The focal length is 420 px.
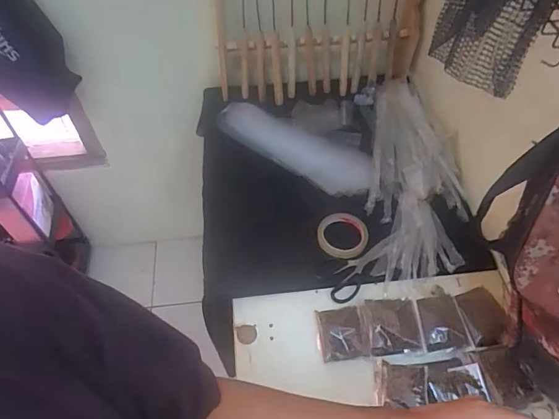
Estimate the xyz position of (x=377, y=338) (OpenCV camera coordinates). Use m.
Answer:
(0.160, 0.211, 0.680)

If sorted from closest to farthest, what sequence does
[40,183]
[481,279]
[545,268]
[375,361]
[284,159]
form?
[545,268] → [375,361] → [481,279] → [284,159] → [40,183]

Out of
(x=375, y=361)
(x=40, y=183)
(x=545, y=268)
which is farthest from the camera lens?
(x=40, y=183)

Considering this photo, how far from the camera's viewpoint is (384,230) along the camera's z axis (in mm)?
822

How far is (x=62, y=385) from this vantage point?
0.231m

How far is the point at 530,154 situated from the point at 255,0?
73.8 cm

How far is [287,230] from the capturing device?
89.2cm

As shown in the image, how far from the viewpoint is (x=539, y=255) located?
1.359 ft

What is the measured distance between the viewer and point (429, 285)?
0.755 metres

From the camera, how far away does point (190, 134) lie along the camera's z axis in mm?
1229

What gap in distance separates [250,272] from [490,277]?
0.443 meters

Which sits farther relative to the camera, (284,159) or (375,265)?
(284,159)

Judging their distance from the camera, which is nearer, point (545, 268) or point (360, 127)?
point (545, 268)

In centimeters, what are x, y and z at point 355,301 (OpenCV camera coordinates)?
(13.3, 16.2, 73.2)

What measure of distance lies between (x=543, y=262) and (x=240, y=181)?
66.6cm

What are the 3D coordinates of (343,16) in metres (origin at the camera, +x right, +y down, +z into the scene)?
(0.185, -0.558, 1.204)

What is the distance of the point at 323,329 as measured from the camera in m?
0.707

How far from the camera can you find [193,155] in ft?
4.243

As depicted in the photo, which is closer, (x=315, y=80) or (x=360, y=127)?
(x=360, y=127)

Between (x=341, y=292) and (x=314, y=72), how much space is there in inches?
23.73

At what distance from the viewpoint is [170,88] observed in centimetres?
111.4

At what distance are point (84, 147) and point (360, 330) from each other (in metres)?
0.965

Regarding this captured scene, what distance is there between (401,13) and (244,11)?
39.4 centimetres
